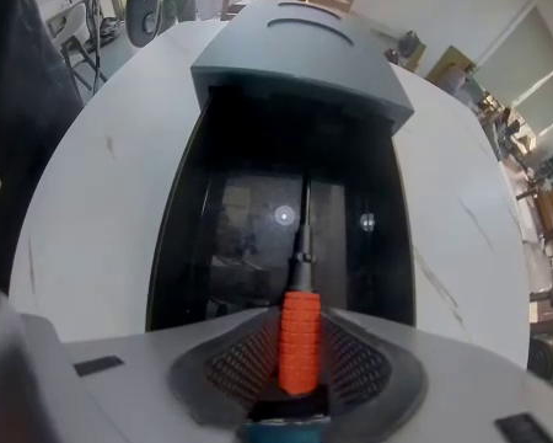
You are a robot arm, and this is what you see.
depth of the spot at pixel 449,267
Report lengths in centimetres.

13.8

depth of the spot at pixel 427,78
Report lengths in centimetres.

198.8

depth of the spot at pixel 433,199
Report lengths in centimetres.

16.2

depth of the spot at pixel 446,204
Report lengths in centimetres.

16.0

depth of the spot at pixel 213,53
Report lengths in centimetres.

11.3

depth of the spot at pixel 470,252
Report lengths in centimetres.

14.3

